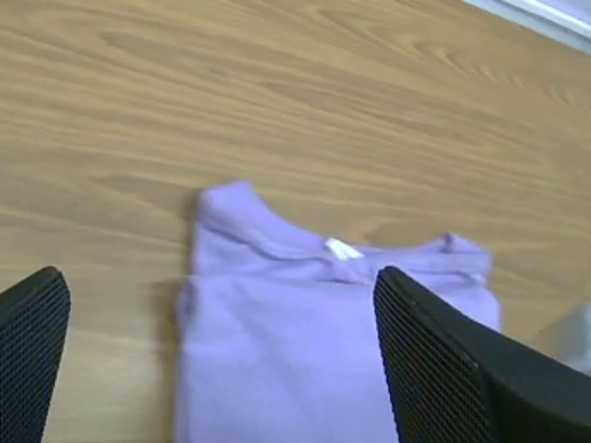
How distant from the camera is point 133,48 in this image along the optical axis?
408 millimetres

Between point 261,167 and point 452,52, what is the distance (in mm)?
228

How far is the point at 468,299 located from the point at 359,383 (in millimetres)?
106

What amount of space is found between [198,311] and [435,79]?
0.963ft

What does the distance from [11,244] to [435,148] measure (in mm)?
324

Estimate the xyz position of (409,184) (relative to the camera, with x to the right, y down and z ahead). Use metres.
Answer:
(0.084, -0.028, 0.504)

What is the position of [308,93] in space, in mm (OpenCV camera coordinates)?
(9, -90, 475)

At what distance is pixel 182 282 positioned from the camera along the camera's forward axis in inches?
15.24

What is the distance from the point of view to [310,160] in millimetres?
460

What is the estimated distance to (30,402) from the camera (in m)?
0.122

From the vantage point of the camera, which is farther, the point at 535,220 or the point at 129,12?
the point at 535,220

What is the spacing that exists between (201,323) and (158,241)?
0.054 m

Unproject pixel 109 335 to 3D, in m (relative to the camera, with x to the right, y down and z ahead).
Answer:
(-0.100, 0.061, 0.357)

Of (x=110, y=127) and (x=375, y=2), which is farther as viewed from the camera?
(x=375, y=2)

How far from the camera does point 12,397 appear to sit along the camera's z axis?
0.114 m

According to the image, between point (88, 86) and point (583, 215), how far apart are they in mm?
438

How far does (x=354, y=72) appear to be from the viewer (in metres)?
0.503

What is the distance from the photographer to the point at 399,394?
132 millimetres

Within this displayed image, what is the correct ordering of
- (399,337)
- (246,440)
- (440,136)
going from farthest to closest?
(440,136) → (246,440) → (399,337)

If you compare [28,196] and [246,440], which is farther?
[246,440]

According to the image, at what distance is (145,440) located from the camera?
0.354 meters

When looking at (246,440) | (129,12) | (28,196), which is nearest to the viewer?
(28,196)

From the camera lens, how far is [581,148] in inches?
24.74
